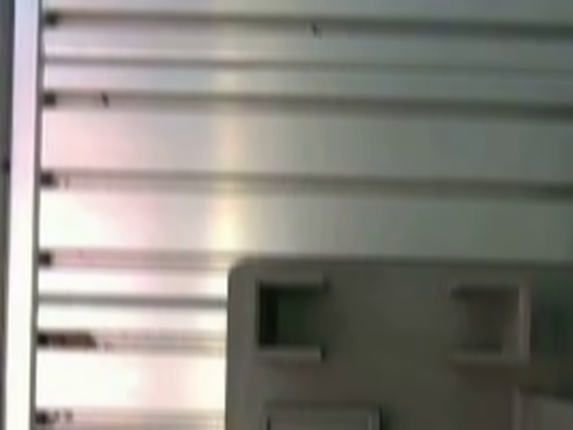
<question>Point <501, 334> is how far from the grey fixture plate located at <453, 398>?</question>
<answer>3.9cm</answer>
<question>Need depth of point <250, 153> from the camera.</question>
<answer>43.1cm</answer>
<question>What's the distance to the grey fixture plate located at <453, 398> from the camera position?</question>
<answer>40.1cm</answer>
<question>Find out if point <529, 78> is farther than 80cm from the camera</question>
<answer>No</answer>
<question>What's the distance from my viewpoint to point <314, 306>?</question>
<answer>41.3cm</answer>
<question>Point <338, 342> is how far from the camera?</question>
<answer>40.9cm</answer>
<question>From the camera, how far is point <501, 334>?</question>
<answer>40.1cm</answer>
